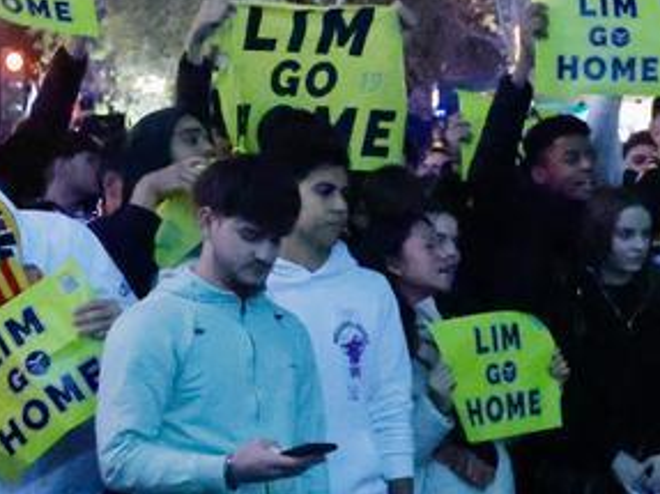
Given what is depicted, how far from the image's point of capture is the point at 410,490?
17.8ft

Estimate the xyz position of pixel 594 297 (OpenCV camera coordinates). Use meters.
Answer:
(0.93, 0.18, 6.29)

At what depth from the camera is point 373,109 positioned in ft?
22.0

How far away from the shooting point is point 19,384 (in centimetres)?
492

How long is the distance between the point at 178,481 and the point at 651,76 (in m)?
3.25

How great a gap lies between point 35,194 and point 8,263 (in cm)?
174

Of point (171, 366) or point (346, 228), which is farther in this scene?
point (346, 228)

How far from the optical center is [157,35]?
3715 cm

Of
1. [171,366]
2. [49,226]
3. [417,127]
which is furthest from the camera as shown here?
[417,127]

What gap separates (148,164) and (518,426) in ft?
6.23

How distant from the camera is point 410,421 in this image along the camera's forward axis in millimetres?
5438

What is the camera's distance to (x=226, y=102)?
675 centimetres

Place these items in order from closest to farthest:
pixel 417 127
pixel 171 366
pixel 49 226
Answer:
1. pixel 171 366
2. pixel 49 226
3. pixel 417 127

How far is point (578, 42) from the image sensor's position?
22.8 feet

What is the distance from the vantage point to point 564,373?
5.81m

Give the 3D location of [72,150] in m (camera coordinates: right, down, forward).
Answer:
(-1.03, -0.39, 7.33)

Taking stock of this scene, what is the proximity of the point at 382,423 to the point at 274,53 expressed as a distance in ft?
6.34

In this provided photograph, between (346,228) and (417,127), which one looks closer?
(346,228)

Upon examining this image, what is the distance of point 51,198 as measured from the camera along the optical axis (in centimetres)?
730

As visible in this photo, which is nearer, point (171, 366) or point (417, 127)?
point (171, 366)

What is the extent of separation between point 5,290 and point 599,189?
218 centimetres

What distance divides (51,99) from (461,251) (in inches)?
77.1

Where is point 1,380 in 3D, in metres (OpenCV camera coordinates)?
(-0.88, 0.36, 4.91)
